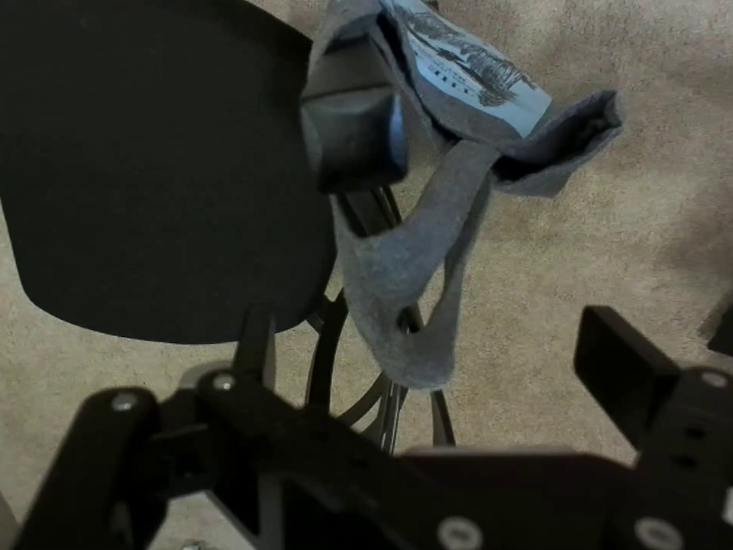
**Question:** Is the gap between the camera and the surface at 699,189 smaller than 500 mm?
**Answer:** nope

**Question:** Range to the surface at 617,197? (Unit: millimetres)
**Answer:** 1015 mm

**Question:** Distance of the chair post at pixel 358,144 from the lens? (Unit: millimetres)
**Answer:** 137 mm

